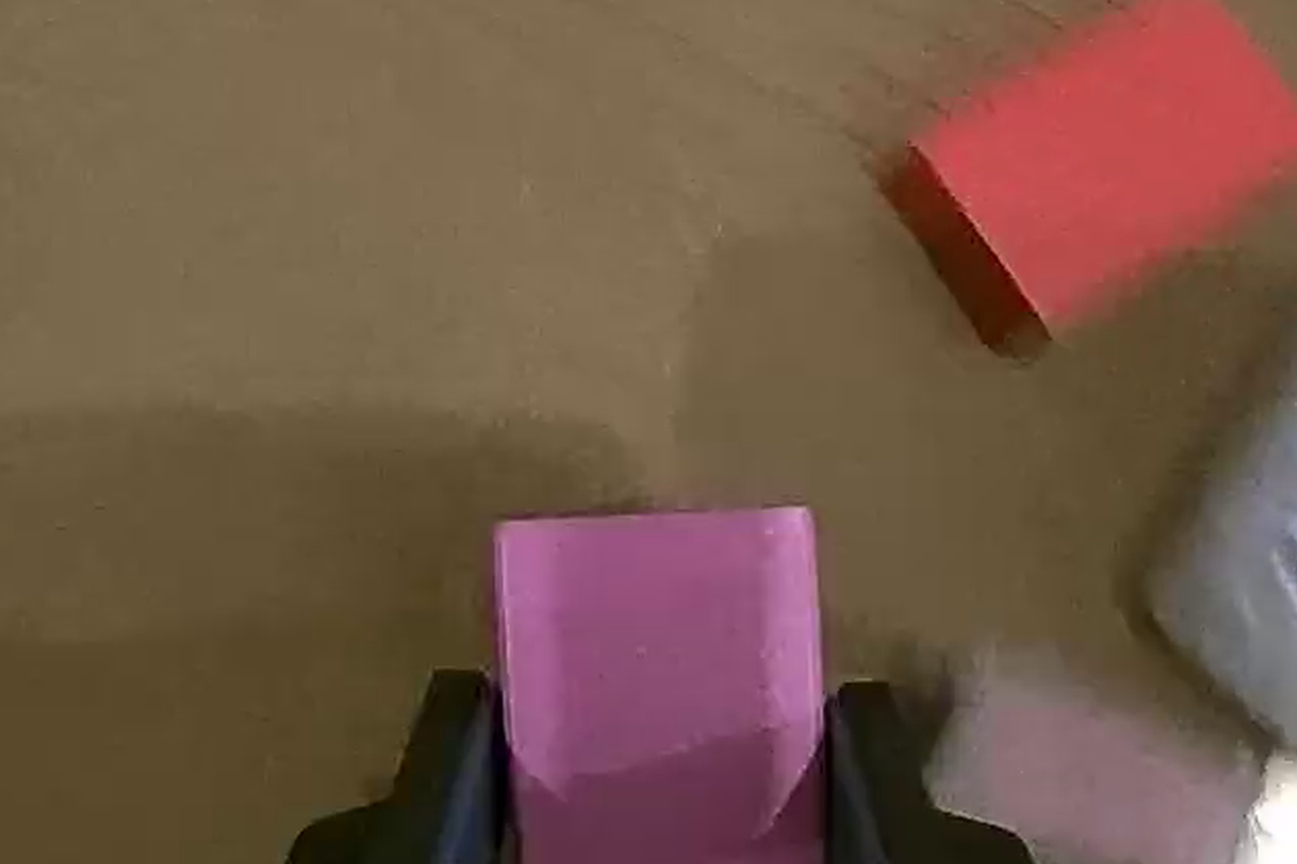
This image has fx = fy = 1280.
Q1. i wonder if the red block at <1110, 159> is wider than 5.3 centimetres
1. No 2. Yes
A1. 1

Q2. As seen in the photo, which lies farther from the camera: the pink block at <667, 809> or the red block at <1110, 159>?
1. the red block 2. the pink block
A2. 1

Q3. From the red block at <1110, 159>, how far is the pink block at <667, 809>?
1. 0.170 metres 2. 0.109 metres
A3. 2

